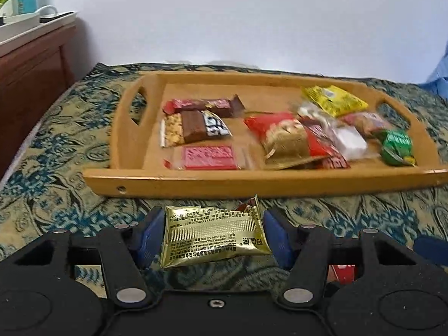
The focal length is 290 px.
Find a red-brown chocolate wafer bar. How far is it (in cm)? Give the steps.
Location: (222, 107)
Opposite edges: (163, 110), (242, 105)
Size in the image = √((242 - 163)² + (110 - 105)²) = 79 px
True size ≈ 9.4 cm
Distance from the camera = focal length · true size / size in the image = 290 · 9.4 / 79 = 34.5 cm
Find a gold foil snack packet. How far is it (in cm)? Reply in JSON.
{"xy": [199, 235], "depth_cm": 14.3}
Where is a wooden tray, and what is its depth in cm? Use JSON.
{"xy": [138, 171], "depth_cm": 21.6}
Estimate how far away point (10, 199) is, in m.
0.227
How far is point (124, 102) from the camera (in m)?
0.288
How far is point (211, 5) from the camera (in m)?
0.551
